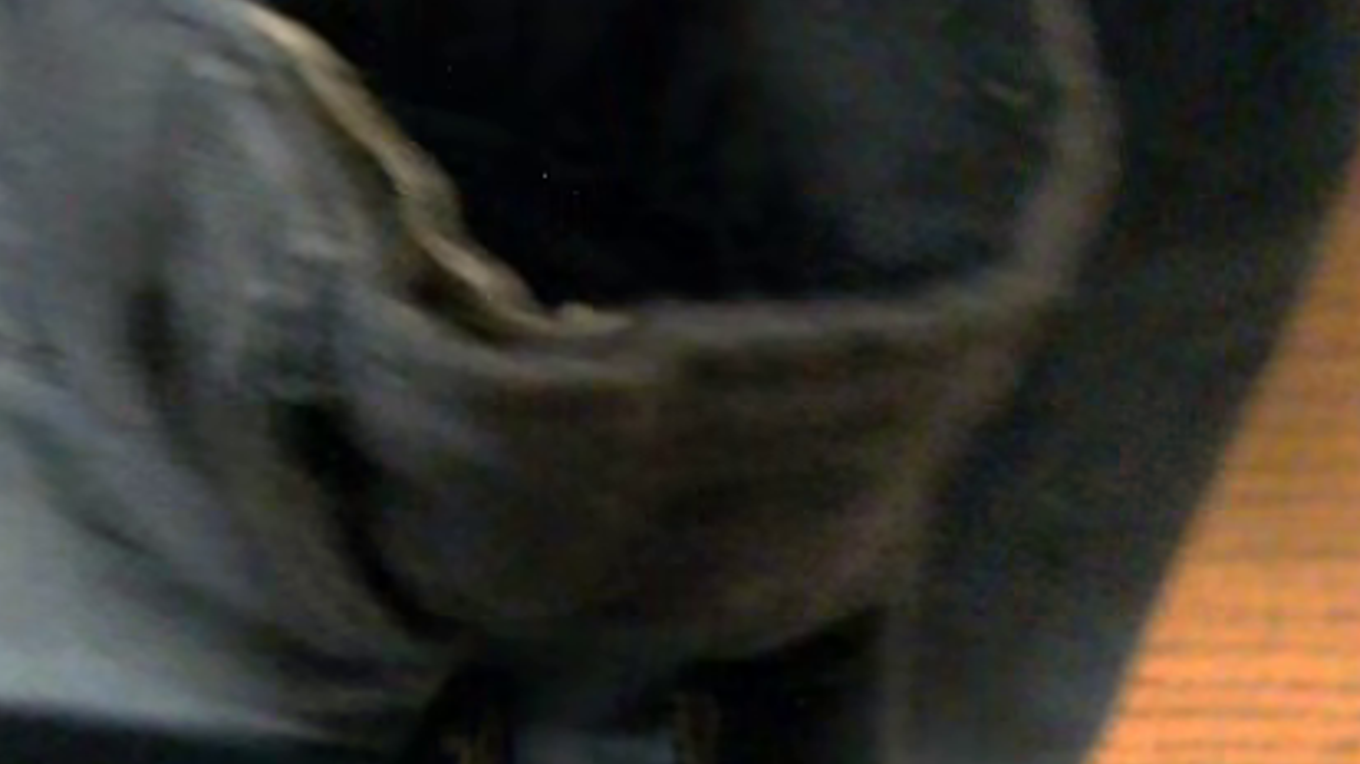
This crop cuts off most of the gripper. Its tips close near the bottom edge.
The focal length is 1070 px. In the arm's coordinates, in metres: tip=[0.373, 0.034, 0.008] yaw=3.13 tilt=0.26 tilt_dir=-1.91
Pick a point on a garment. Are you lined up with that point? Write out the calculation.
Garment: pixel (100, 442)
Where the gripper would land: (570, 678)
Gap right in the image ≈ -0.047 m
Gap up in the image ≈ 0.023 m
Image right, in the arm's axes = (cos(yaw), sin(yaw)) = (cos(3.13), sin(3.13)) = (-1.000, 0.012)
Image up, in the arm's axes = (-sin(yaw), cos(yaw)) = (-0.012, -1.000)
Move = gap right × image right + gap up × image up = -0.047 × (-1.000, 0.012) + 0.023 × (-0.012, -1.000) = (0.047, -0.024) m
New position = tip + move = (0.373, 0.034) + (0.047, -0.024) = (0.420, 0.010) m
Length of the move = √(0.047² + (-0.024)²) = 0.053 m
Lined up (within 0.02 m)? 0.053 ≥ 0.02, so no
